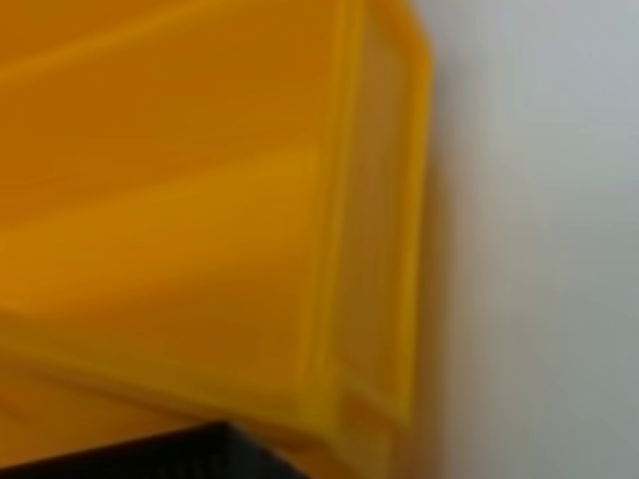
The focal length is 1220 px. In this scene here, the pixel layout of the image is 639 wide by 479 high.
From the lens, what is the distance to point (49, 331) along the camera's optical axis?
8.05 inches

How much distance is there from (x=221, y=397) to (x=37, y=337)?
0.106ft

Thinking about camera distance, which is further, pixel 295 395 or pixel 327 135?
pixel 327 135

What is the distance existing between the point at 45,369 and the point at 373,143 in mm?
101

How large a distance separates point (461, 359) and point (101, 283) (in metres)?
0.124

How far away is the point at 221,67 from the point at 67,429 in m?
0.129

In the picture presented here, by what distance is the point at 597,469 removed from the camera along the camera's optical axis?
0.846ft

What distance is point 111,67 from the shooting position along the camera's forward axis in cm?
33.5

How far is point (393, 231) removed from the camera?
0.902ft

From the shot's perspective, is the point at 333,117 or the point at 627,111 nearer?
the point at 333,117

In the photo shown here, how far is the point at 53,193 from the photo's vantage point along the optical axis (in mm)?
381

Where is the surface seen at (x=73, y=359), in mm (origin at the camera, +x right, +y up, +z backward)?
(-40, -20, -203)

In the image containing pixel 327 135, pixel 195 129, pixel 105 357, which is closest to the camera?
pixel 105 357

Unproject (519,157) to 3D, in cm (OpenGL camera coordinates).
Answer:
(5.2, 2.1, -31.6)

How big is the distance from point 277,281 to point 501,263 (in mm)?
64

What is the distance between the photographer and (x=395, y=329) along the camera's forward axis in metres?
0.262

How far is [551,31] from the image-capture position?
1.096ft

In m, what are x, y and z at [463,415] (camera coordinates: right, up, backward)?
(0.034, -0.041, -0.283)

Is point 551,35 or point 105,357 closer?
point 105,357

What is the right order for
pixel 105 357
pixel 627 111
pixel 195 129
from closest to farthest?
pixel 105 357, pixel 627 111, pixel 195 129

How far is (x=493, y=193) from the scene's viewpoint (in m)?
0.314

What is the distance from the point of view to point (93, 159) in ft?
1.199

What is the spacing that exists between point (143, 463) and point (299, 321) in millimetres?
63
